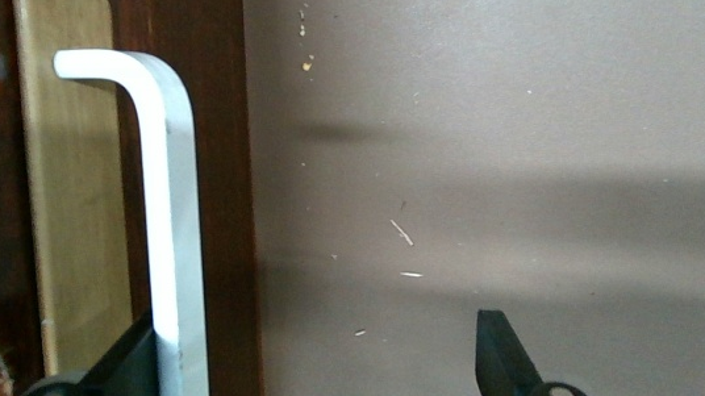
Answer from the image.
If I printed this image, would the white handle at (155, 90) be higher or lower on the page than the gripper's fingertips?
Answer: higher
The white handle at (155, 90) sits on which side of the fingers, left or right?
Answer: left
